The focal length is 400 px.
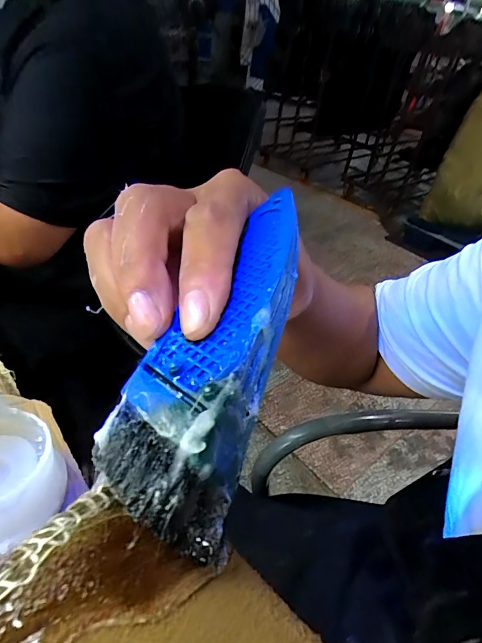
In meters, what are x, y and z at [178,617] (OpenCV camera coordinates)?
(-0.012, 0.055, 0.074)

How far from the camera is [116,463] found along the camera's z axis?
9.2cm

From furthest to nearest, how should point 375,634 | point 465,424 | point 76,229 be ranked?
point 76,229, point 375,634, point 465,424

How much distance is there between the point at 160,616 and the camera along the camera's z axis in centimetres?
7.3

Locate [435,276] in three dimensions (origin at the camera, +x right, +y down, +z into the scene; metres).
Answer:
(0.153, -0.035, 0.314)

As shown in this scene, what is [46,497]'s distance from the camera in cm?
28.8

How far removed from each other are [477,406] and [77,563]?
0.828 feet

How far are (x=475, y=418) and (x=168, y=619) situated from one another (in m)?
0.24

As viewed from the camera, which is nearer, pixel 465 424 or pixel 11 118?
pixel 465 424

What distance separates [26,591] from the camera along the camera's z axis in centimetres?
6.9

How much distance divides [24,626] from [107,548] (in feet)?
0.05

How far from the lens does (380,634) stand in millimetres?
310

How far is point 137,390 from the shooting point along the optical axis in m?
0.11

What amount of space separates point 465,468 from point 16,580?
0.26m

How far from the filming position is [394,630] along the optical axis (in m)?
0.30

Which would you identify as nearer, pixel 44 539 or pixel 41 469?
pixel 44 539

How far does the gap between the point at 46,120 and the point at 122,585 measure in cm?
70.4

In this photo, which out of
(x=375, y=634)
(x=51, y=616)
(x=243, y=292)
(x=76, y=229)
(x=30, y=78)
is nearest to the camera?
(x=51, y=616)

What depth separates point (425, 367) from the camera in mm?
322

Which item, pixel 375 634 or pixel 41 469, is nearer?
pixel 41 469

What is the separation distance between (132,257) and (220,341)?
0.123 feet

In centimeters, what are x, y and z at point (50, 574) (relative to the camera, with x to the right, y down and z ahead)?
(-3.4, 4.6, 7.2)

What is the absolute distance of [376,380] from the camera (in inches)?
14.85
